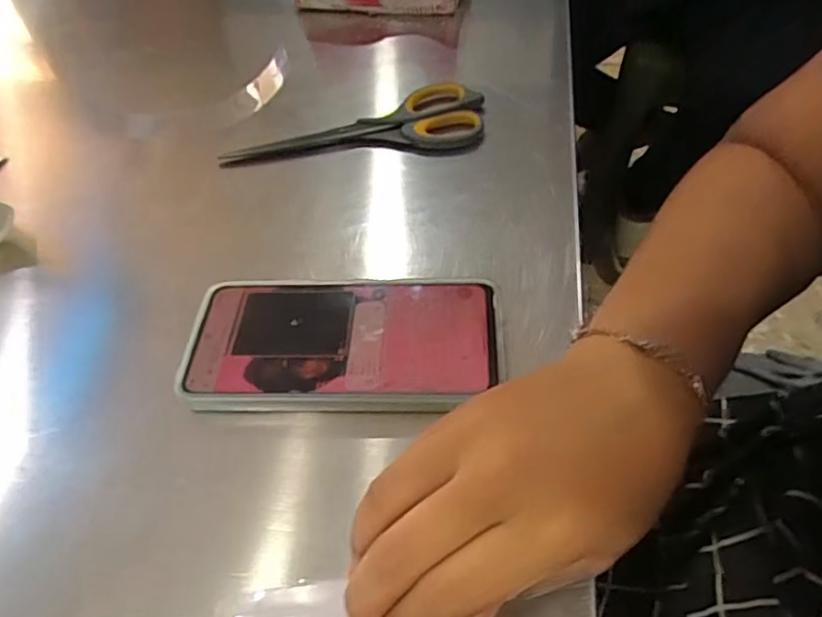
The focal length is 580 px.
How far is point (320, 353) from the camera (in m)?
0.307
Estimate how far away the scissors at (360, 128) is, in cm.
44.8
